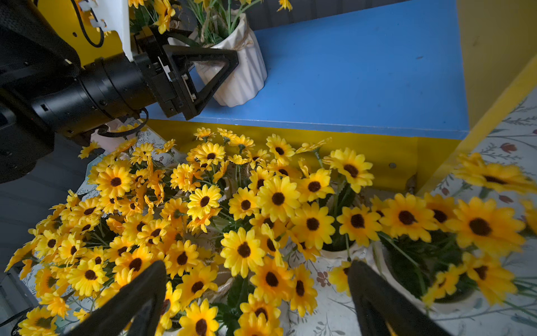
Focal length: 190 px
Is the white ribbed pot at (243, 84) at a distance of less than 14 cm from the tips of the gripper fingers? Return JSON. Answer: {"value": false}
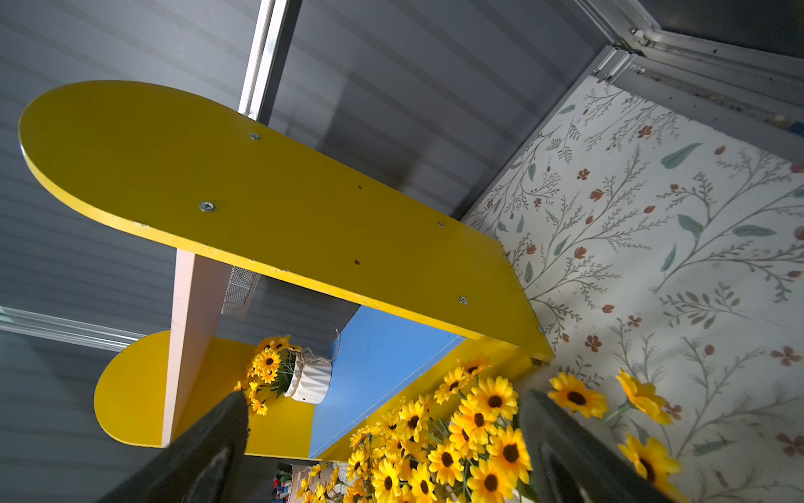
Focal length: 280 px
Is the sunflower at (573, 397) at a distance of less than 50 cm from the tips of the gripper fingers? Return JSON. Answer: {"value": true}
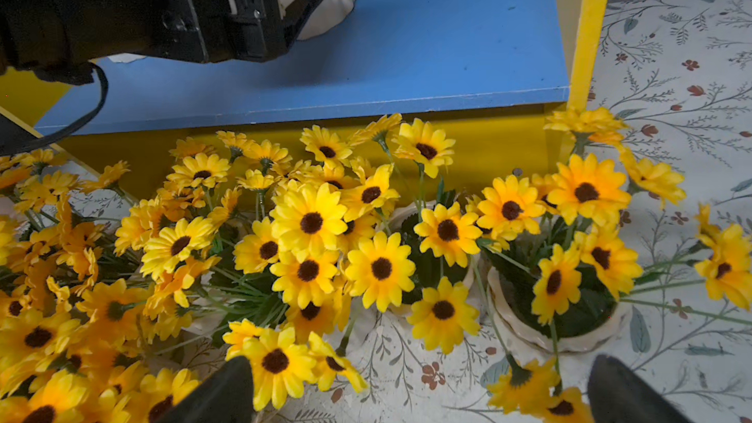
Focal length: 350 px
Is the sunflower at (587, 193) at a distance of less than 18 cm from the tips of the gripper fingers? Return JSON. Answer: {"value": true}
